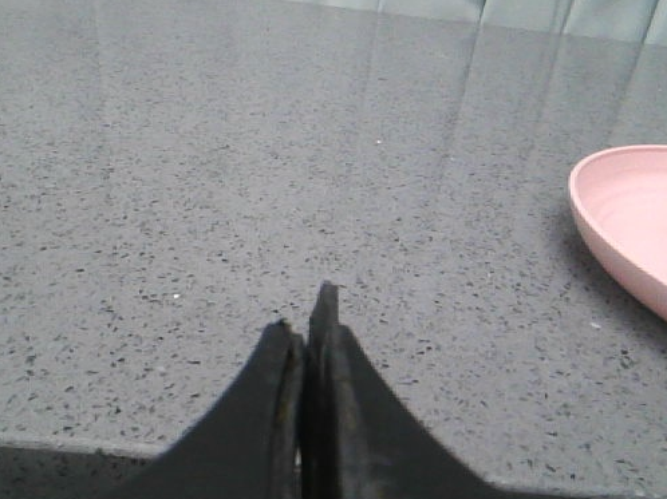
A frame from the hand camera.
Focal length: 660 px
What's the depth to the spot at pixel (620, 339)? around 251 mm
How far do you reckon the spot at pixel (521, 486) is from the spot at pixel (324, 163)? around 211 mm
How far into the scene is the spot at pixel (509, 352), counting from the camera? around 237 mm
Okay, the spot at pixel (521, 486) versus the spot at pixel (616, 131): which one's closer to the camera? the spot at pixel (521, 486)
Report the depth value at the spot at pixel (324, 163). around 357 mm
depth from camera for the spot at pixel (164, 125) around 375 mm
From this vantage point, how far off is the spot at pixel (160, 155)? around 339 mm
